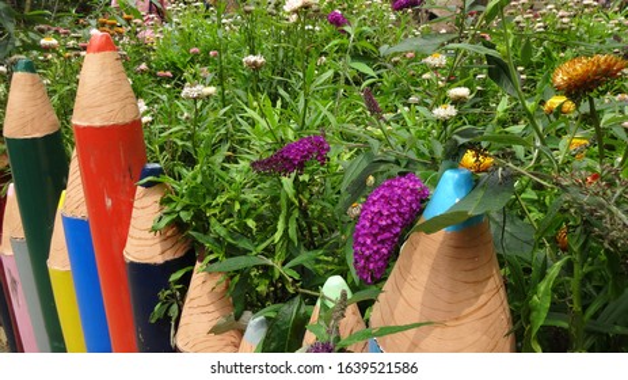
what is distance of the purple buddleia flower @ x=385, y=223 to the camera

120 cm

Is it the case that point x=276, y=133 is closer to the camera than the green leaf @ x=474, y=202? (yes/no)

No

Estimate how far from the lens point x=115, y=299 is.

163 cm

How far away does point x=26, y=168 sit from the point where this was shot?

172 cm

